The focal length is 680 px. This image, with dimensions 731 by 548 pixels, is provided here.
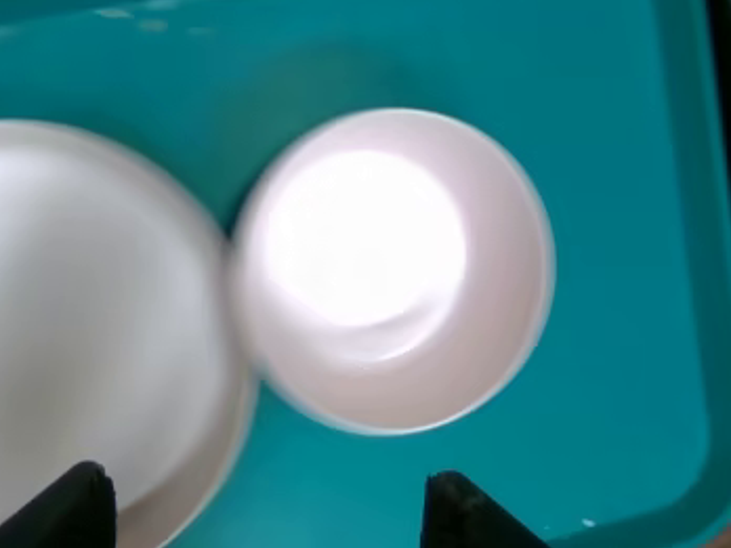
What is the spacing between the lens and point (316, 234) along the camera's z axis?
284mm

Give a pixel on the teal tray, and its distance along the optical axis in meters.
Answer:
[606, 129], 0.325 meters

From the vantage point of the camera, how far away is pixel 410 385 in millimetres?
296

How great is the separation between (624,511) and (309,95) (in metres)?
0.25

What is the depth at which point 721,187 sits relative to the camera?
326 millimetres

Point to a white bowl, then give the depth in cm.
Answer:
(393, 269), 29.7 cm

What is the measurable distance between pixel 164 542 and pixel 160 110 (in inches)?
6.93

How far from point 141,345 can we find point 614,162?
22.6 centimetres

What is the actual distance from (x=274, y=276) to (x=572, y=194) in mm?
142

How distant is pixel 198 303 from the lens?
278 millimetres

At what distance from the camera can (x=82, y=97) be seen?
0.26 meters

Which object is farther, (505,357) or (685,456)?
(685,456)

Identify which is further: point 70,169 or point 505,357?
point 505,357

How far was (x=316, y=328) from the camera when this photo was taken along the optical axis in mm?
290

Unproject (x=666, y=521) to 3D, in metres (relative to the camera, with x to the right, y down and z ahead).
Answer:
(0.143, 0.119, 0.353)

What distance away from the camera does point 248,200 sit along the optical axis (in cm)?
28.2

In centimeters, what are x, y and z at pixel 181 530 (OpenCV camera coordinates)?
(-7.5, 10.4, 27.1)

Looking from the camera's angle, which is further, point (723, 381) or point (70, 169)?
point (723, 381)

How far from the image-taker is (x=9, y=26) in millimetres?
247
